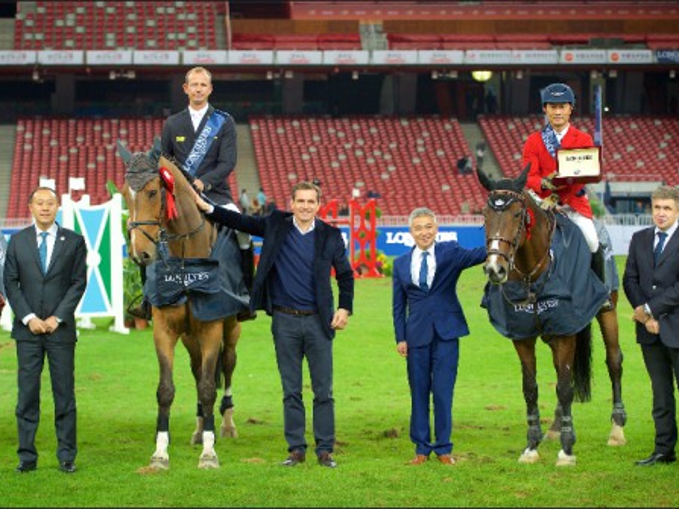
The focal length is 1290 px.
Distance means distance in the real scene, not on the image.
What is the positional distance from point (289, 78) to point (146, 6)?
20.7 feet

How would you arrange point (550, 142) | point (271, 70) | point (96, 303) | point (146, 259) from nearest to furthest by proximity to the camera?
1. point (146, 259)
2. point (550, 142)
3. point (96, 303)
4. point (271, 70)

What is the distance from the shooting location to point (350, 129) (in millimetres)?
48238

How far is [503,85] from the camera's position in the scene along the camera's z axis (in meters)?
50.9

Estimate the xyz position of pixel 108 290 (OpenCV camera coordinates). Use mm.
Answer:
(-3470, 548, 19319)

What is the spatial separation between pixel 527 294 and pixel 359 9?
137 feet

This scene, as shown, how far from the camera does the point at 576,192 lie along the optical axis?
35.1 feet

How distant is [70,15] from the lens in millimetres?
48708

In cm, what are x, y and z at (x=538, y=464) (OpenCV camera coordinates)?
(151, 159, 989)

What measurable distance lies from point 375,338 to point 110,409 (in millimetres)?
6726

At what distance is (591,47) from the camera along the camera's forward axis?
4801 centimetres

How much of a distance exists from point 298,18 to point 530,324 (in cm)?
4127

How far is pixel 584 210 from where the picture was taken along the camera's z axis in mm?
10717

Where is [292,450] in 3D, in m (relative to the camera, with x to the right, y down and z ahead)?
(-0.36, 1.49, 9.79)

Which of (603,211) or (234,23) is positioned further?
(234,23)

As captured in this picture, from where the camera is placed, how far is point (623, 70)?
48.9 meters

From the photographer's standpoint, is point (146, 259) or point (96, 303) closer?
point (146, 259)

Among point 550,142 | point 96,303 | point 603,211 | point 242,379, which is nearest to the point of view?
point 550,142

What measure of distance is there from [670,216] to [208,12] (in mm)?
41534

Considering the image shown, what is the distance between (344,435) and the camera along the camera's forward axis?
1133cm

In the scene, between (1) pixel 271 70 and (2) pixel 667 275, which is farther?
(1) pixel 271 70

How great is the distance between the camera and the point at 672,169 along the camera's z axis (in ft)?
153

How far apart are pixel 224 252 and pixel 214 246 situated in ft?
0.33
